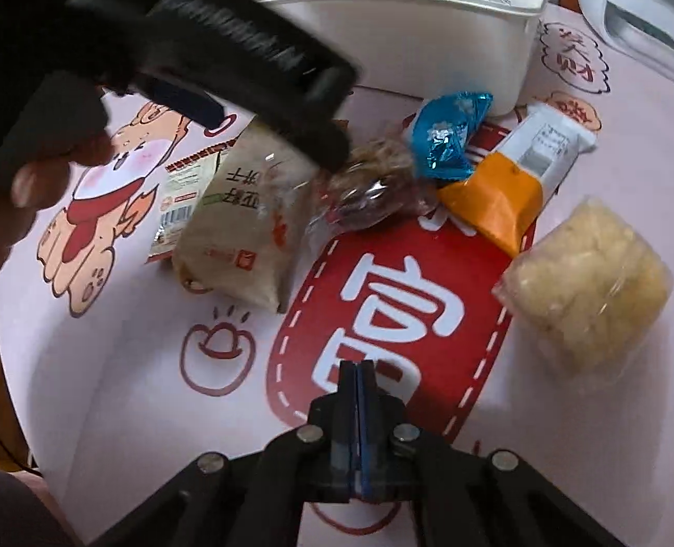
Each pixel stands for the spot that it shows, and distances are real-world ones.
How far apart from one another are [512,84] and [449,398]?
181mm

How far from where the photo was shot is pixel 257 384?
0.137 metres

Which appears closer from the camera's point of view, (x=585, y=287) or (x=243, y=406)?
(x=585, y=287)

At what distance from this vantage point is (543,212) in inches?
5.63

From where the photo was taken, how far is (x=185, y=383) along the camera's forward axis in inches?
5.69

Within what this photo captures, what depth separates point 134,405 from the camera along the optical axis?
14.5cm

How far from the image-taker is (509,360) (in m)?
0.118

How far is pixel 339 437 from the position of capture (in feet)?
0.254

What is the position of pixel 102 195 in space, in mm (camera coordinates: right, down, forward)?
(-233, -79, 245)

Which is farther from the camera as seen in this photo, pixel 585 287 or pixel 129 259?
pixel 129 259

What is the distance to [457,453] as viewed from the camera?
0.069 metres

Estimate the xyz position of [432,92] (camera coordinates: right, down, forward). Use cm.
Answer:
(6.3, -12.4, 18.5)

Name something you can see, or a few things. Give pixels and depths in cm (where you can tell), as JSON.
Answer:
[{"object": "pink mat", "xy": [613, 448]}, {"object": "white appliance", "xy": [665, 16]}, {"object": "beige packet", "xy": [244, 219], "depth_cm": 15.6}]

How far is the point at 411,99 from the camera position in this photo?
0.201 meters

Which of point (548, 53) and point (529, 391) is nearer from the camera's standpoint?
point (529, 391)

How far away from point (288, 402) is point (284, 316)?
4.0cm

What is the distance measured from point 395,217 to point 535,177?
0.077 meters

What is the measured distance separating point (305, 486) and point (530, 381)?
10.2 cm
